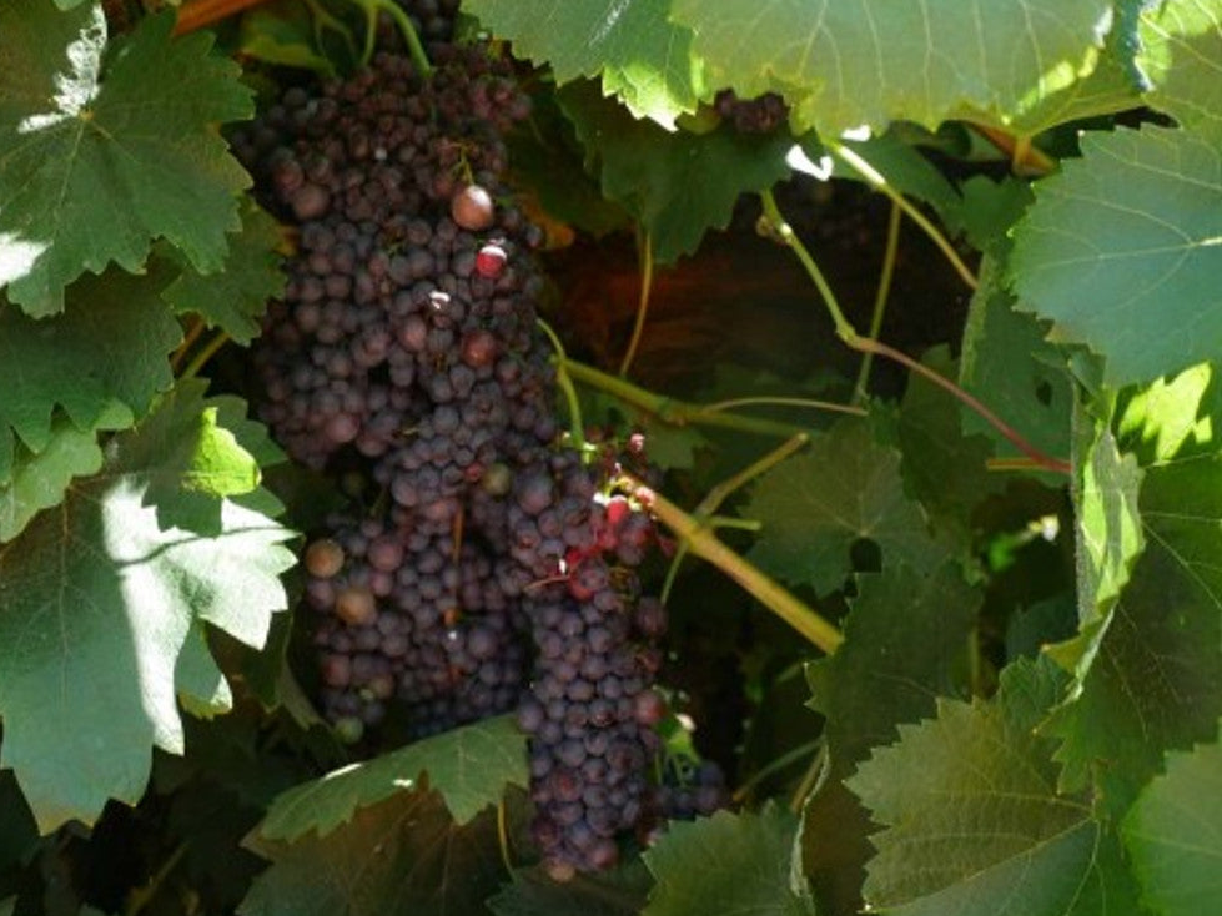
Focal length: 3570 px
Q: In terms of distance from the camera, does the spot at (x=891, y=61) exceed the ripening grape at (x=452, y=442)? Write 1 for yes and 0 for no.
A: 0
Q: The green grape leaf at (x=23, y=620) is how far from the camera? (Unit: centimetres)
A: 85.7
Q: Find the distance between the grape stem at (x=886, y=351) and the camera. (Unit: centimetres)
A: 98.8
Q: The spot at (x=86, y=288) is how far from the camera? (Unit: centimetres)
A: 87.1
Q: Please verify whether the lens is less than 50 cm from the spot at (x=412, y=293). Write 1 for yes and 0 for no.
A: 0
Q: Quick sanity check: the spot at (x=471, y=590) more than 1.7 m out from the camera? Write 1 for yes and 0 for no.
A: 0
